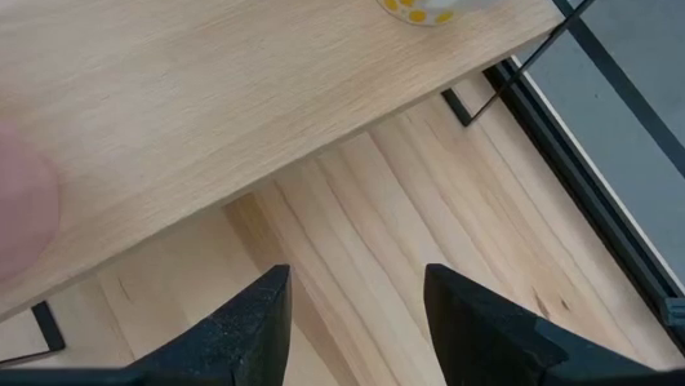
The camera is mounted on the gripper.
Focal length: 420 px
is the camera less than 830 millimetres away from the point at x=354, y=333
yes
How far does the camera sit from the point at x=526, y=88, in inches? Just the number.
15.4
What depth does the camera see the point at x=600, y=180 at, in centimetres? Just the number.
37.7
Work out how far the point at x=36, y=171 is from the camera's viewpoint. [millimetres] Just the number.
176
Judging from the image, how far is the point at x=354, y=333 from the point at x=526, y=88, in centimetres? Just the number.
26.7
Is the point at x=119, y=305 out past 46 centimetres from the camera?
no
